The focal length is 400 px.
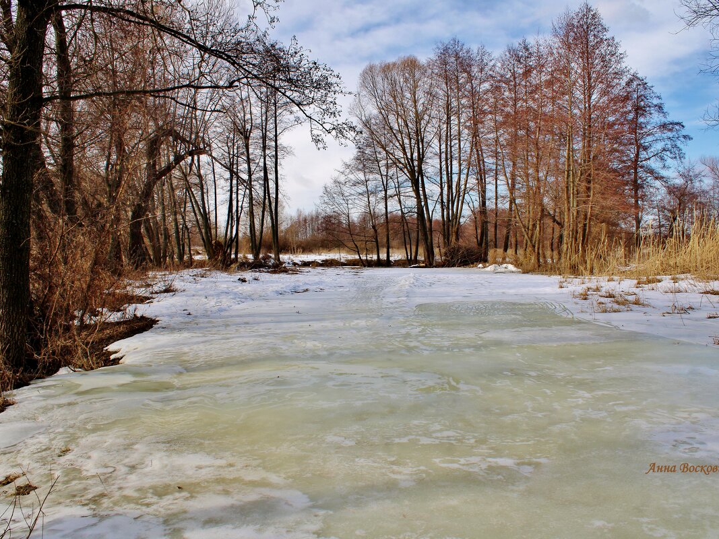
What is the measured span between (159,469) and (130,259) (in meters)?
11.4

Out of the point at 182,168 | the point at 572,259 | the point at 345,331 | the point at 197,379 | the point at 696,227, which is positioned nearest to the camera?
the point at 197,379

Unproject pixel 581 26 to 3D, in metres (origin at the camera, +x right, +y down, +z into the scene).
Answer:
(7.40, -8.08, 13.28)

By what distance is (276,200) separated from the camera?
20.8 m

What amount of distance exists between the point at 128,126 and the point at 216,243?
399 inches

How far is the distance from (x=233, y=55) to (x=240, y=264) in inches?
473

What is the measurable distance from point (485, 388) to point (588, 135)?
13.3 meters

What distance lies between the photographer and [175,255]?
2671cm

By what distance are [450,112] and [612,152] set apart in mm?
10580

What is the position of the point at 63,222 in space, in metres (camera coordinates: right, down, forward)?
(-3.31, -0.53, 4.48)

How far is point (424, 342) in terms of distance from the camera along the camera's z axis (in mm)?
4459

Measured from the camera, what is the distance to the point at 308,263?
23.7m

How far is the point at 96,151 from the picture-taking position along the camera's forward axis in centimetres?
792

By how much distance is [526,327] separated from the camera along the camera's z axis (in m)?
5.17

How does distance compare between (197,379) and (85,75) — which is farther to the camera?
(85,75)

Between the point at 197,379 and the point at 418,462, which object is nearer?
the point at 418,462

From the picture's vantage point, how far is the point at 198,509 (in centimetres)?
164

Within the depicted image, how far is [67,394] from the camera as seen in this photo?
3179 millimetres

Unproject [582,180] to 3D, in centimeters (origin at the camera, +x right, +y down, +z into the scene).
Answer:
(767, -307, 1372)

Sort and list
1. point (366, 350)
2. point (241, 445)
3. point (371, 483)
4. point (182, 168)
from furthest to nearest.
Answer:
1. point (182, 168)
2. point (366, 350)
3. point (241, 445)
4. point (371, 483)

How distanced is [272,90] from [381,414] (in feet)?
17.2

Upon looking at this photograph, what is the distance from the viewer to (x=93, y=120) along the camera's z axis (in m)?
5.91

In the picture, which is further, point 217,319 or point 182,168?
point 182,168
